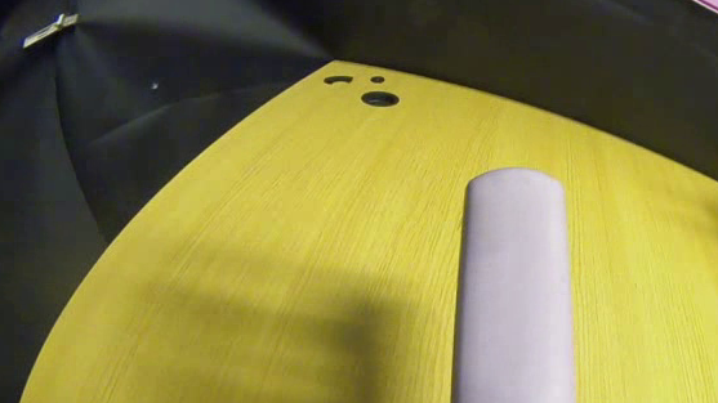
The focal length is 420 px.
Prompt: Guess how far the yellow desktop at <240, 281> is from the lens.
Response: 12.9 inches

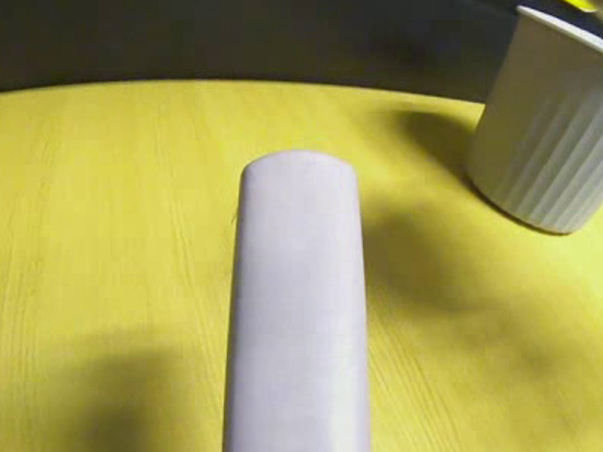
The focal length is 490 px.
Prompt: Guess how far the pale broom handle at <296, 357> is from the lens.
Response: 4.6 inches

